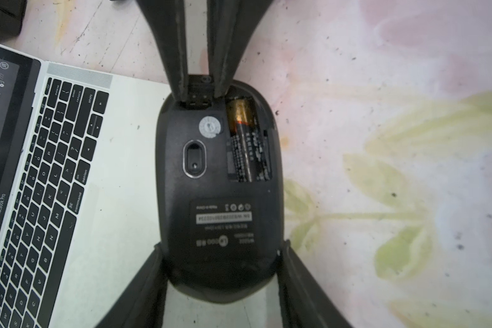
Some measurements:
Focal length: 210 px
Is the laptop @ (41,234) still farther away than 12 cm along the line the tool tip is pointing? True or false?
False

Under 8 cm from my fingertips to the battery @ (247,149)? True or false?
True

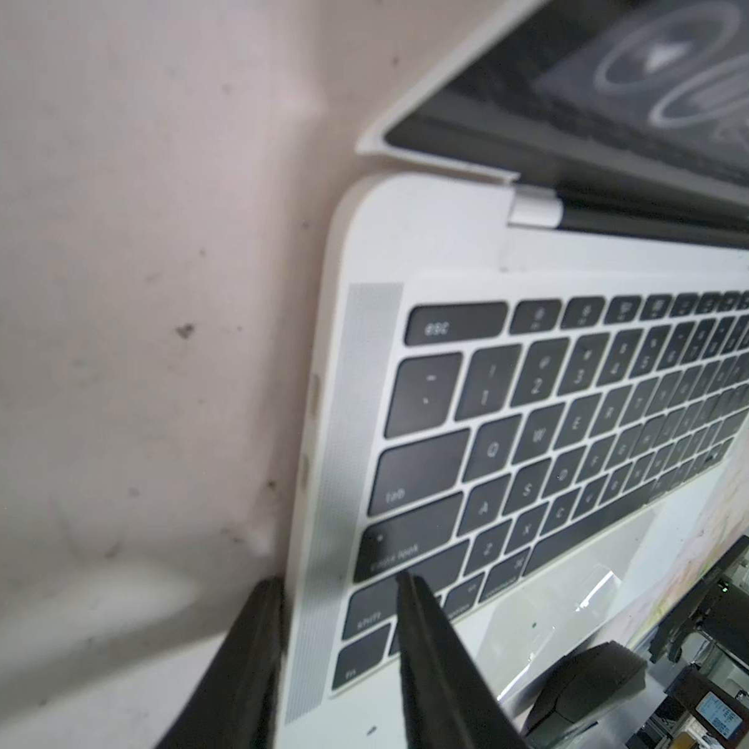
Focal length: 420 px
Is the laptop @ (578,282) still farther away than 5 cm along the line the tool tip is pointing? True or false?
False

